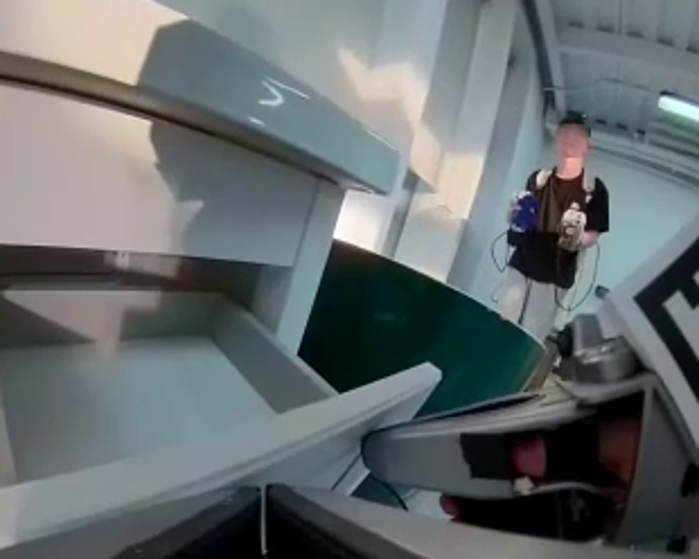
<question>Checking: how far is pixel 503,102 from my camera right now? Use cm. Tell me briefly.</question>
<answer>The range from the camera to pixel 503,102 is 260.9 cm.</answer>
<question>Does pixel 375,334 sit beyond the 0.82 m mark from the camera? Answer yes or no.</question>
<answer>No.</answer>
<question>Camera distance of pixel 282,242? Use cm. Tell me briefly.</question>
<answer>Pixel 282,242 is at a depth of 31.2 cm.</answer>
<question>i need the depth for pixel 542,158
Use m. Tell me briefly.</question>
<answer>Seen from the camera, pixel 542,158 lies at a depth of 3.555 m.</answer>
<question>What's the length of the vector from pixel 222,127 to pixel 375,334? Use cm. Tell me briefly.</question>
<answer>The real-world distance between pixel 222,127 and pixel 375,334 is approximately 37.0 cm.</answer>
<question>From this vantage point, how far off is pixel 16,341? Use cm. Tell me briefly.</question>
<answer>Pixel 16,341 lies at roughly 19.2 cm from the camera.</answer>
